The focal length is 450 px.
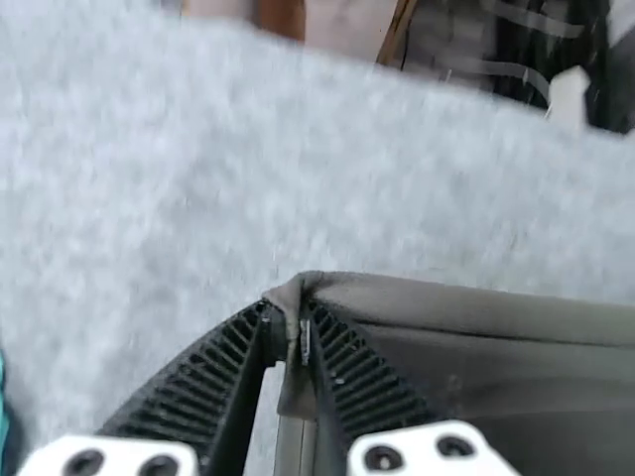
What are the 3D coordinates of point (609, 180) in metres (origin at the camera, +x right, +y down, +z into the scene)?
(0.185, -0.032, 0.277)

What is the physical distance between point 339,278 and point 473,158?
0.17 m

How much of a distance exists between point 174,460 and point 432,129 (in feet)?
0.84

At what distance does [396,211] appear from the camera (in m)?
0.27

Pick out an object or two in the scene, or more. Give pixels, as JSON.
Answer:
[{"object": "olive shirt", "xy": [466, 336]}]

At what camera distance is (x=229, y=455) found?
0.286 feet

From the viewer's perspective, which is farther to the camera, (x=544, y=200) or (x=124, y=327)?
(x=544, y=200)

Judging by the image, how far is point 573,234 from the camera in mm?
265

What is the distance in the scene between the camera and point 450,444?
7.6cm

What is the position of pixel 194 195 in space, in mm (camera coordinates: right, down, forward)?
(-64, -22, 260)

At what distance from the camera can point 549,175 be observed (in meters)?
0.28

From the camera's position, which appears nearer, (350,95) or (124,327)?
(124,327)

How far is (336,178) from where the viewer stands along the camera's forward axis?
0.27 metres

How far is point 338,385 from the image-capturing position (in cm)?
9.2

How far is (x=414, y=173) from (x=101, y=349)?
0.653 feet

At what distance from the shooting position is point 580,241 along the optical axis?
10.41 inches

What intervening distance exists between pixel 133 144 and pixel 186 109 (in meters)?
0.04

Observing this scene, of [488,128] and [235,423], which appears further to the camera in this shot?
[488,128]
